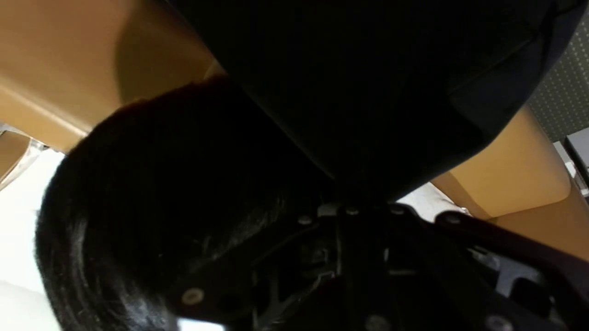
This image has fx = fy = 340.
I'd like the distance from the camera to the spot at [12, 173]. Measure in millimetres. 832 millimetres
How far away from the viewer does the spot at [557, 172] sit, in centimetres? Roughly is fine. 123 centimetres
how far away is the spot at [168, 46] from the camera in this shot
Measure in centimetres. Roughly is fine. 79 centimetres
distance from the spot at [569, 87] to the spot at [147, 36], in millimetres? 1619 millimetres
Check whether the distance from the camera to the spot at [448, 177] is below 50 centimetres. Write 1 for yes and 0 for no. 0
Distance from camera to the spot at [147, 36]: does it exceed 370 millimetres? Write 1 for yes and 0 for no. 1
